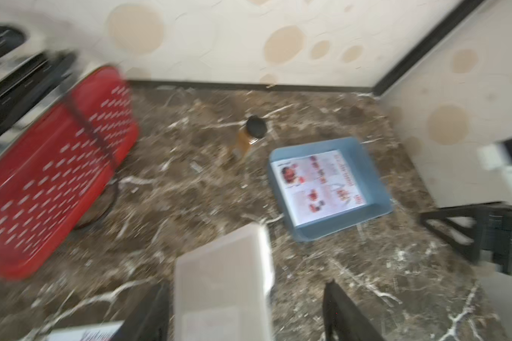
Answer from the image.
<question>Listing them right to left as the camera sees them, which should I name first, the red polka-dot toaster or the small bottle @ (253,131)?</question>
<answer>The small bottle</answer>
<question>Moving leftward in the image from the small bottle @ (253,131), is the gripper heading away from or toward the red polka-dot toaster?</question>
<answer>Toward</answer>
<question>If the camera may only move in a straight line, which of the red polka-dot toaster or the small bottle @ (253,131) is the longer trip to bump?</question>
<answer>The small bottle</answer>
